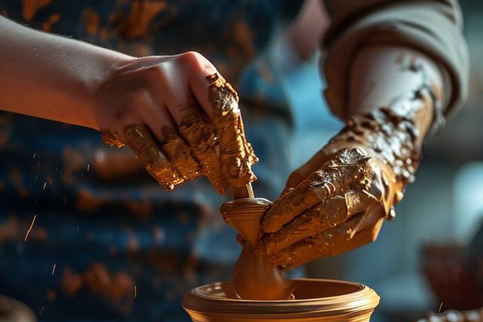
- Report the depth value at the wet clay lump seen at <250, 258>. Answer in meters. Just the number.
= 1.25
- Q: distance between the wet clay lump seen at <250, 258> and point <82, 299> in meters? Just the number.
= 0.35
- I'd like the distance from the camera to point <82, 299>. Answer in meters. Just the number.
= 1.55
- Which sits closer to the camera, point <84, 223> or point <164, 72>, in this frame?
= point <164, 72>
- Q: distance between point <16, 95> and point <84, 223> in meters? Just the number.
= 0.28
